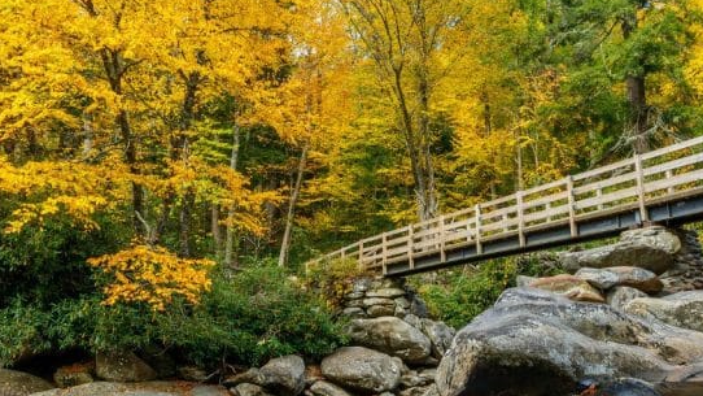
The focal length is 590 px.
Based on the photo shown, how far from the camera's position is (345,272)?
1541 cm

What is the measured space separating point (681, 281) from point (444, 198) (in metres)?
11.4

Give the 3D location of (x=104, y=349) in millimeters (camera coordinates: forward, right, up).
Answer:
(11195, -4335, -2653)

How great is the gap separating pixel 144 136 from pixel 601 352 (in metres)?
8.54

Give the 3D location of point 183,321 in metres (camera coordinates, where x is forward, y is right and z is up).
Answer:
(11.45, -3.05, -2.24)

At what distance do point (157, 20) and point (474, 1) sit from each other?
11.3 metres

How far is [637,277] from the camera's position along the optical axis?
12.1 m

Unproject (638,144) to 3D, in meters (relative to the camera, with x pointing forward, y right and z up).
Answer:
(16.56, 8.51, 1.57)

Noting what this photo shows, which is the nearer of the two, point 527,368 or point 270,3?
point 527,368

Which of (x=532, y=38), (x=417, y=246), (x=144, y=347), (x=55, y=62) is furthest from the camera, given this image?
(x=532, y=38)

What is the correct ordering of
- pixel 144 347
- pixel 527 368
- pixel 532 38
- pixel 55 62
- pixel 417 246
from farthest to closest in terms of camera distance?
pixel 532 38, pixel 417 246, pixel 144 347, pixel 55 62, pixel 527 368

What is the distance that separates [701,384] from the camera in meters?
5.40

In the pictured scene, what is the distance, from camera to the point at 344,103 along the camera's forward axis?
63.5ft

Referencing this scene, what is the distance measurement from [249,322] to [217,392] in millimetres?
1824

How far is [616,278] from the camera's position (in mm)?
11995

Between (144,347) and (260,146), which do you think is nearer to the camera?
(144,347)

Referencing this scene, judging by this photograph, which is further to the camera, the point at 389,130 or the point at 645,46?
the point at 389,130

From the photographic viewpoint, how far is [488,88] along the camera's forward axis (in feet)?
66.1

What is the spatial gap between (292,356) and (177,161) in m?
4.57

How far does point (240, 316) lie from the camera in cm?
1295

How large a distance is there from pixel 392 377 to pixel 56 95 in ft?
25.9

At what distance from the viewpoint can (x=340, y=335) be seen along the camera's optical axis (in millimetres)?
13378

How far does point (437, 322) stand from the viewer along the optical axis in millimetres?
14971
